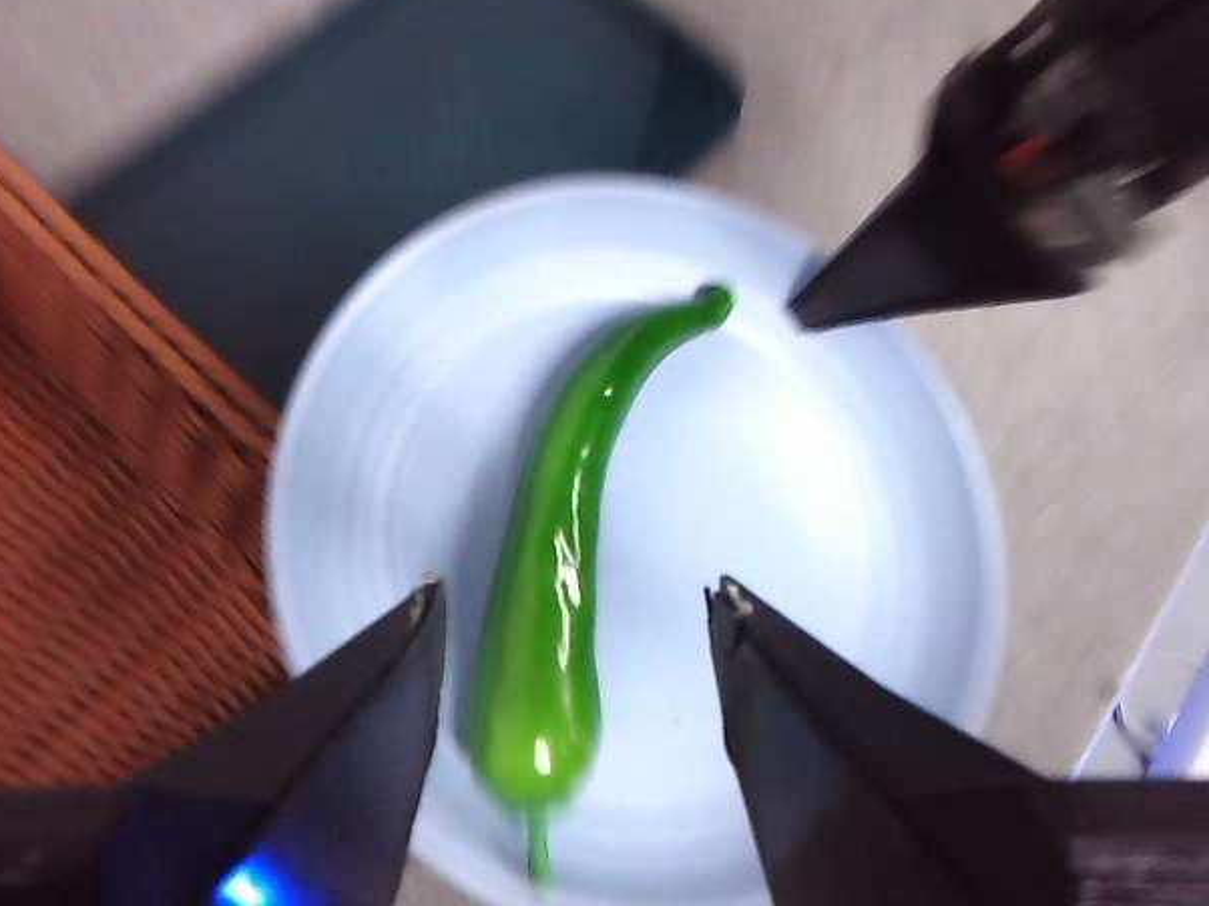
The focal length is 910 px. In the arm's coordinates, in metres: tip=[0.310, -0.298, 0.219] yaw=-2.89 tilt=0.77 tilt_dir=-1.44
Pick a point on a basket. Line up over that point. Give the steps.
Basket: pixel (99, 629)
Where the gripper would land: (517, 731)
Offset right in the picture: about -0.138 m
Offset up in the picture: about 0.030 m
Picture right, in the arm's axes = (cos(yaw), sin(yaw)) = (cos(-2.89), sin(-2.89)) = (-0.969, -0.249)
Picture up, in the arm's axes = (-sin(yaw), cos(yaw)) = (0.249, -0.969)
Move = offset right * picture right + offset up * picture up = -0.138 * (-0.969, -0.249) + 0.030 * (0.249, -0.969) = (0.141, 0.005) m
New position = tip + move = (0.310, -0.298) + (0.141, 0.005) = (0.451, -0.293) m
Length of the move = sqrt(0.141^2 + 0.005^2) = 0.141 m
Lined up to begin with (within 0.02 m)? 0.141 >= 0.02, so no
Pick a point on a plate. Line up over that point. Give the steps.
Plate: pixel (796, 463)
Where the gripper would land: (517, 731)
Offset right in the picture: about 0.105 m
Offset up in the picture: about 0.097 m
Picture right, in the arm's axes = (cos(yaw), sin(yaw)) = (cos(-2.89), sin(-2.89)) = (-0.969, -0.249)
Picture up, in the arm's axes = (-sin(yaw), cos(yaw)) = (0.249, -0.969)
Move = offset right * picture right + offset up * picture up = 0.105 * (-0.969, -0.249) + 0.097 * (0.249, -0.969) = (-0.078, -0.120) m
New position = tip + move = (0.310, -0.298) + (-0.078, -0.120) = (0.232, -0.418) m
Length of the move = sqrt((-0.078)^2 + (-0.120)^2) = 0.143 m
Lined up to begin with (within 0.02 m)? 0.143 >= 0.02, so no
